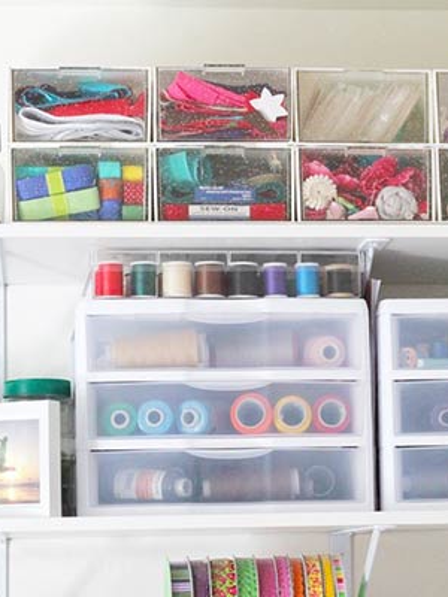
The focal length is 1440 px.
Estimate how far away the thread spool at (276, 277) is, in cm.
178.2
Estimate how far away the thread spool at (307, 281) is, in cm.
178.5
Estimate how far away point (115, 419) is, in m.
1.733
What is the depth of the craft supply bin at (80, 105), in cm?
177.2
